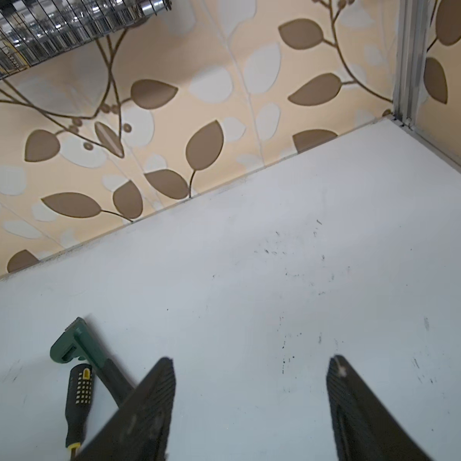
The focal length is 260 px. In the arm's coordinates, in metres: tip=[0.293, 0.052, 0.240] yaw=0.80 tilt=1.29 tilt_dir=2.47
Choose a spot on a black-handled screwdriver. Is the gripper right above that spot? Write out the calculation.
Black-handled screwdriver: pixel (81, 373)
Going straight down, the gripper lands at: (325, 456)
Gap right in the picture: about -0.314 m
Gap up in the picture: about 0.092 m
Picture right, in the arm's axes = (cos(yaw), sin(yaw)) = (cos(0.80), sin(0.80)) = (0.697, 0.717)
Picture up, in the arm's axes = (-sin(yaw), cos(yaw)) = (-0.717, 0.697)
Move = gap right * picture right + gap up * picture up = -0.314 * (0.697, 0.717) + 0.092 * (-0.717, 0.697) = (-0.285, -0.161) m
Target = tip + move = (0.293, 0.052) + (-0.285, -0.161) = (0.008, -0.109) m
Distance to move = sqrt((-0.285)^2 + (-0.161)^2) = 0.327 m
Lined up (within 0.02 m)? 0.327 >= 0.02, so no
